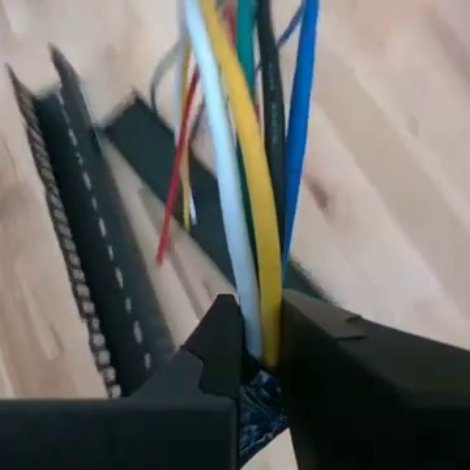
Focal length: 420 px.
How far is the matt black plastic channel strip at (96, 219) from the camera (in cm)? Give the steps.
True span ~ 6.1 cm
Edge pixels: (57, 234), (123, 210)
Apparent span = sqrt((123 - 57)**2 + (234 - 210)**2) = 70 px
Depth = focal length * true span / apparent span = 420 * 6.1 / 70 = 36.6 cm
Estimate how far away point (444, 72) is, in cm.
35.3
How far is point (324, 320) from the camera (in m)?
0.07
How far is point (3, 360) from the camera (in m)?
0.37
